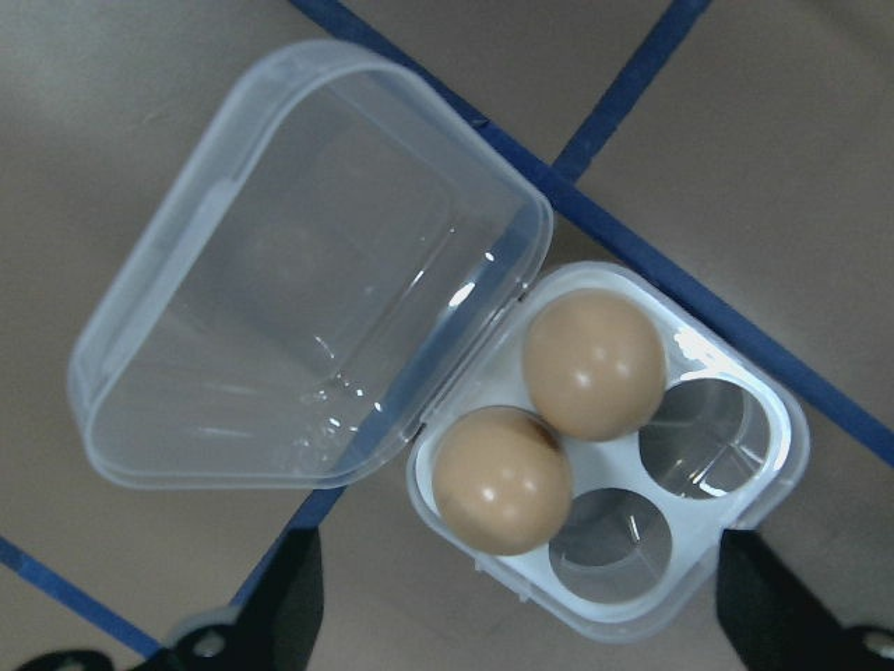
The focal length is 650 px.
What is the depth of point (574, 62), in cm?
21.1
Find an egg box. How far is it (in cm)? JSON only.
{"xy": [324, 297], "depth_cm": 22.8}
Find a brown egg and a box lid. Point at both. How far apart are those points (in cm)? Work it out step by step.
Brown egg: at (500, 467), depth ≈ 17.8 cm
Box lid: at (340, 241), depth ≈ 22.5 cm
Offset in the image plane ≈ 8.7 cm
Depth offset = 22.5 - 17.8 = 4.7 cm
Total distance = sqrt(offset in the image plane^2 + depth offset^2) = sqrt(8.7^2 + 4.7^2) = 9.9 cm
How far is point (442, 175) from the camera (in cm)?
21.9
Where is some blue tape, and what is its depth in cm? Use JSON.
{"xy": [25, 566], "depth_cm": 25.3}
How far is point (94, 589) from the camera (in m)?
0.254
